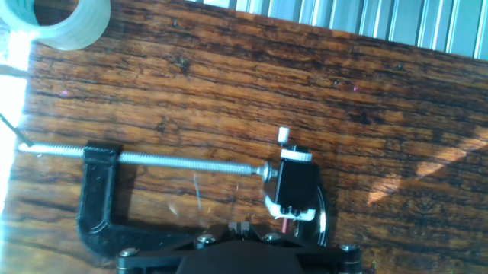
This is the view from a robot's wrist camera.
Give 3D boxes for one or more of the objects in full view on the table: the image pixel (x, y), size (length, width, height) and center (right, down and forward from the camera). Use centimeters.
1. black c-clamp: [96, 230]; [15.0, 9.8, 2.5]; [-15.1, 8.2, 40.6] cm

